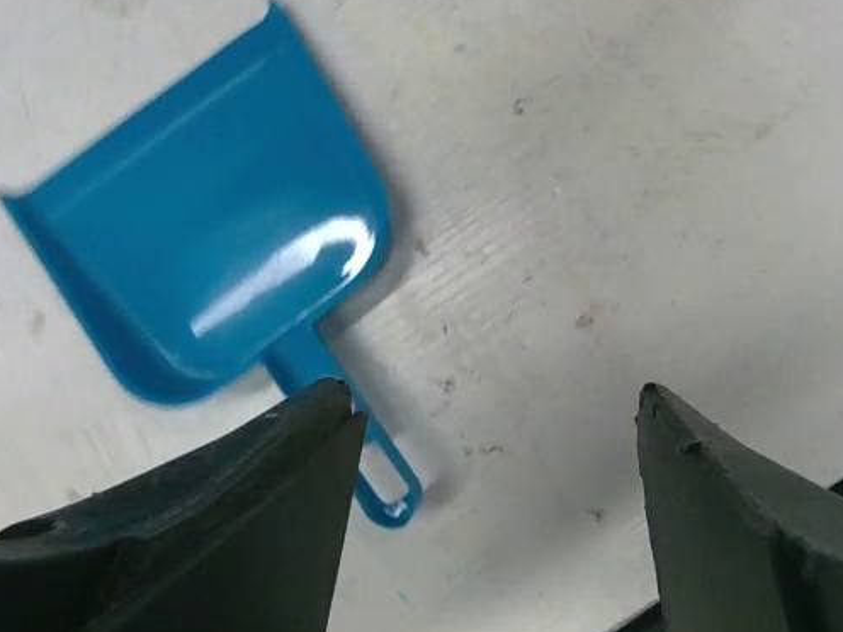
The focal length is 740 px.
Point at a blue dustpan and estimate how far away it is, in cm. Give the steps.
Location: (204, 230)
Edge pixels: (89, 333), (366, 153)
Size in the image = √((366 − 89)² + (333 − 153)²) = 330 px
Physical size ≈ 12.3 cm
Distance = focal length × physical size ÷ size in the image = 740 × 12.3 ÷ 330 = 27.6 cm
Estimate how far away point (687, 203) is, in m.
0.267
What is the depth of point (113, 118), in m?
0.281
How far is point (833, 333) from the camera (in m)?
0.263
